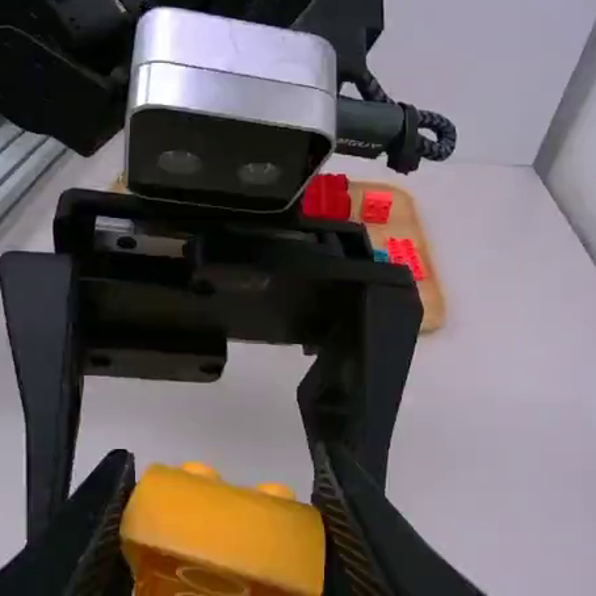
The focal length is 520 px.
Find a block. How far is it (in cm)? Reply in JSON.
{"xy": [222, 529], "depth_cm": 7.8}
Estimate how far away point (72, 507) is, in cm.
7.0
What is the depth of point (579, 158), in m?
0.680
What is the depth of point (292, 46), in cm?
10.0
